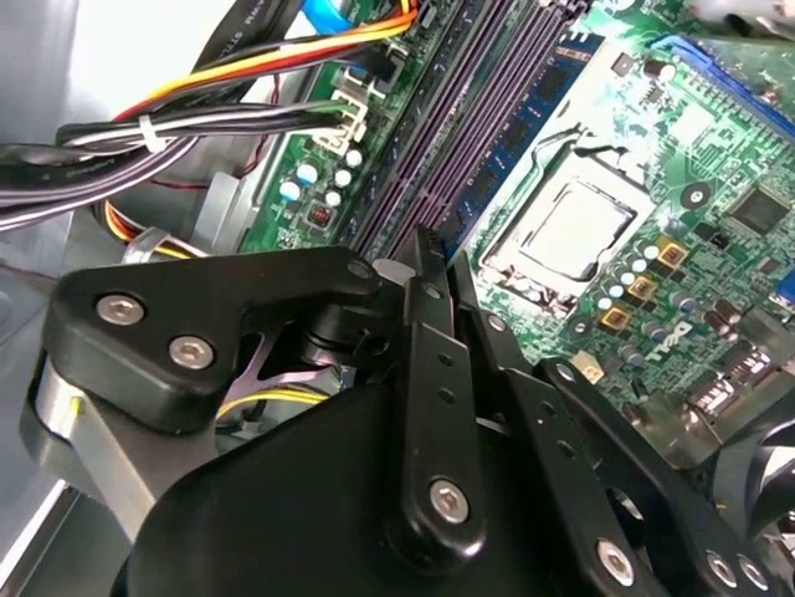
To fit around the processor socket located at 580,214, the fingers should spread 6 cm.
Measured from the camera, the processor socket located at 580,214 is 20 cm away.
